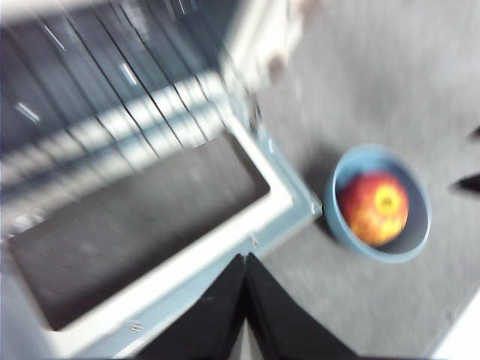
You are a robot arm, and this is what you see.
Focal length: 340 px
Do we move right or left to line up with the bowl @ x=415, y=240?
right

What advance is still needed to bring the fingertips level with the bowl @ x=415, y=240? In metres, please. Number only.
0.220

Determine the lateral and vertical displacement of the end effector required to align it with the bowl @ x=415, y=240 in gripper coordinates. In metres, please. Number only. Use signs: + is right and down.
(0.183, 0.120)

